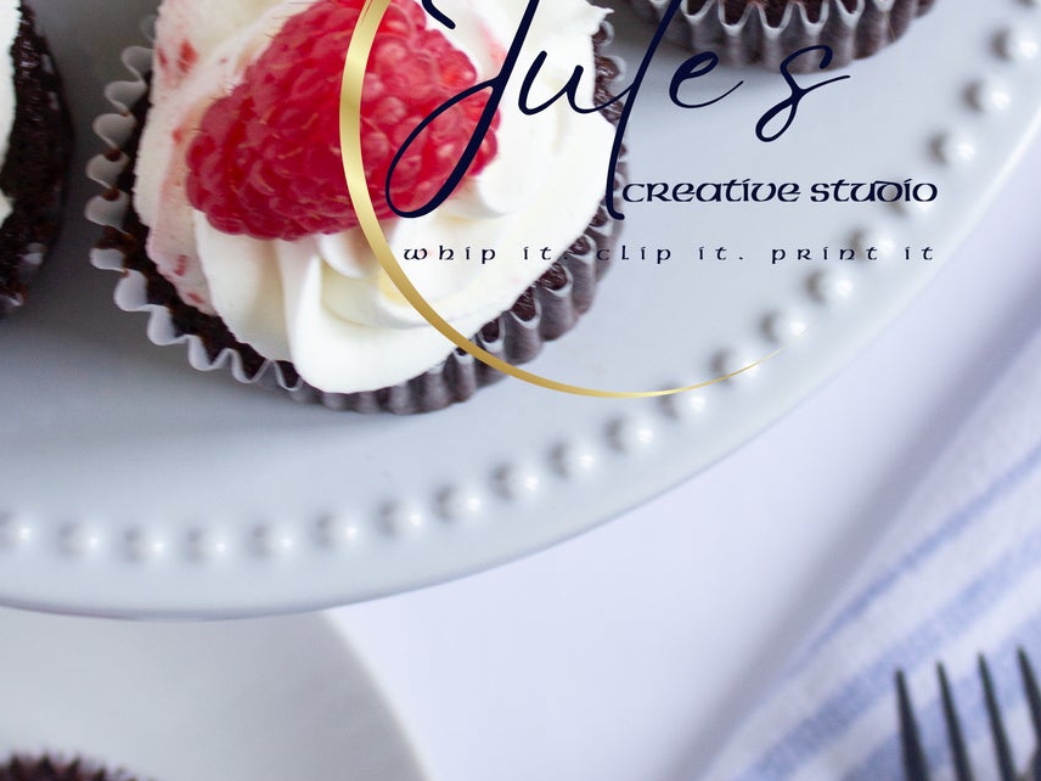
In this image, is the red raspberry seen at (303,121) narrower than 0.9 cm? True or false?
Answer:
False.
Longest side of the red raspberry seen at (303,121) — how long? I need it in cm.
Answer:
Roughly 3.0 cm.
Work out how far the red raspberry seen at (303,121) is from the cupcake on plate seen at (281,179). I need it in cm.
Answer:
Roughly 0.6 cm.
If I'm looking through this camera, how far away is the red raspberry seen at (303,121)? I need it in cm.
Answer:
Roughly 26.9 cm.
